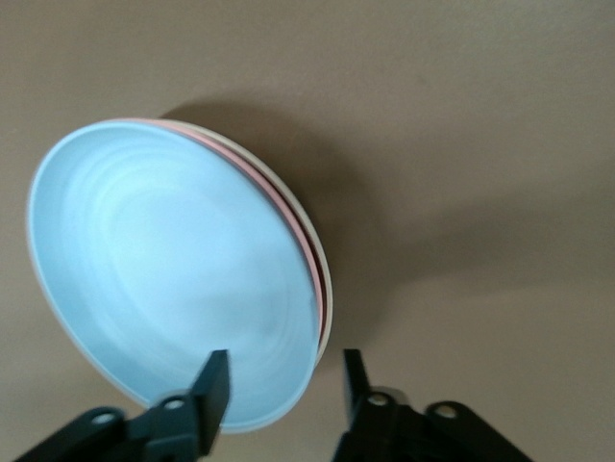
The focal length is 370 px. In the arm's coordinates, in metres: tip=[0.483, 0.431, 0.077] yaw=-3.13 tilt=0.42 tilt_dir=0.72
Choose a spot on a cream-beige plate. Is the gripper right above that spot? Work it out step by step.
Cream-beige plate: pixel (326, 279)
Going straight down, the gripper lands at: (311, 320)
Offset right in the picture ≈ 0.003 m
Offset up in the picture ≈ 0.016 m
Picture right, in the arm's axes = (cos(yaw), sin(yaw)) = (cos(-3.13), sin(-3.13)) = (-1.000, -0.012)
Picture up, in the arm's axes = (-sin(yaw), cos(yaw)) = (0.012, -1.000)
Move = offset right × picture right + offset up × picture up = 0.003 × (-1.000, -0.012) + 0.016 × (0.012, -1.000) = (-0.003, -0.016) m
Target = tip + move = (0.483, 0.431) + (-0.003, -0.016) = (0.480, 0.415) m
Length of the move = √((-0.003)² + (-0.016)²) = 0.016 m
Lined up (within 0.02 m)? 0.016 < 0.02, so yes
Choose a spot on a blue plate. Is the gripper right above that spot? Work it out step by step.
Blue plate: pixel (174, 279)
Going straight down, the gripper lands at: (311, 320)
Offset right in the picture ≈ -0.104 m
Offset up in the picture ≈ -0.006 m (measured in the arm's xy plane; from this camera angle, the point appears above the landing spot)
Picture right, in the arm's axes = (cos(yaw), sin(yaw)) = (cos(-3.13), sin(-3.13)) = (-1.000, -0.012)
Picture up, in the arm's axes = (-sin(yaw), cos(yaw)) = (0.012, -1.000)
Move = offset right × picture right + offset up × picture up = -0.104 × (-1.000, -0.012) + (-0.006) × (0.012, -1.000) = (0.104, 0.007) m
Target = tip + move = (0.483, 0.431) + (0.104, 0.007) = (0.587, 0.438) m
Length of the move = √(0.104² + 0.007²) = 0.104 m
Lined up (within 0.02 m)? 0.104 ≥ 0.02, so no
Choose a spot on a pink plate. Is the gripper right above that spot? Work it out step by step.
Pink plate: pixel (280, 207)
Going straight down, the gripper lands at: (311, 320)
Offset right in the picture ≈ -0.019 m
Offset up in the picture ≈ 0.058 m
Picture right, in the arm's axes = (cos(yaw), sin(yaw)) = (cos(-3.13), sin(-3.13)) = (-1.000, -0.012)
Picture up, in the arm's axes = (-sin(yaw), cos(yaw)) = (0.012, -1.000)
Move = offset right × picture right + offset up × picture up = -0.019 × (-1.000, -0.012) + 0.058 × (0.012, -1.000) = (0.020, -0.058) m
Target = tip + move = (0.483, 0.431) + (0.020, -0.058) = (0.503, 0.373) m
Length of the move = √(0.020² + (-0.058)²) = 0.061 m
Lined up (within 0.02 m)? 0.061 ≥ 0.02, so no
